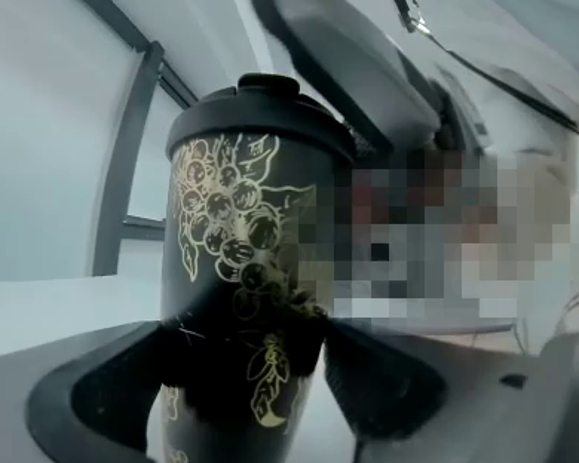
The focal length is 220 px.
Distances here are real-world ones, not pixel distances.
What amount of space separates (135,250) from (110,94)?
31.02 inches

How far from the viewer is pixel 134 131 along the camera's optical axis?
0.800 metres

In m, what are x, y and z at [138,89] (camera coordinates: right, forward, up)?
(-0.685, 0.772, 0.673)

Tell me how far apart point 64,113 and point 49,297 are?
68.7 cm

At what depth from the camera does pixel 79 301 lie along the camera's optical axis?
2.086 feet

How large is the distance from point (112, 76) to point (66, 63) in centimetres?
24.6

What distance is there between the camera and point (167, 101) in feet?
3.567

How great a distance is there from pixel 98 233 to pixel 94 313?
1.216 feet

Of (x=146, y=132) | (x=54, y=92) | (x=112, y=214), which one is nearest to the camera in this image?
(x=54, y=92)

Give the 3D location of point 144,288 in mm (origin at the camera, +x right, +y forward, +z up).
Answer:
(-801, 1081, -344)

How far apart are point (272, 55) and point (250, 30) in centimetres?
24.7

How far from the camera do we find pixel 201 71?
1.063m

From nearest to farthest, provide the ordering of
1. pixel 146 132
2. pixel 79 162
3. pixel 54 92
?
1. pixel 54 92
2. pixel 79 162
3. pixel 146 132

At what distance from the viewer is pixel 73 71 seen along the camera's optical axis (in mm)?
466

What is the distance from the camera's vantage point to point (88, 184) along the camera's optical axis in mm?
646

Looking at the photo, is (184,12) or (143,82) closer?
(184,12)

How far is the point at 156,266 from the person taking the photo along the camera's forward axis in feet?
3.899

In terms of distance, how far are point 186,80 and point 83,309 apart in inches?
54.90

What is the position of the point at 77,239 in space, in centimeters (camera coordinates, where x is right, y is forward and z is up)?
(-80.2, 62.4, -4.9)

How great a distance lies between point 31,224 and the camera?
1.404 feet

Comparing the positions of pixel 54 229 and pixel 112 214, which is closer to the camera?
pixel 54 229

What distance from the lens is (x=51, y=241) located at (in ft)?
1.662

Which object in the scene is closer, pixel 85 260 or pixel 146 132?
pixel 85 260
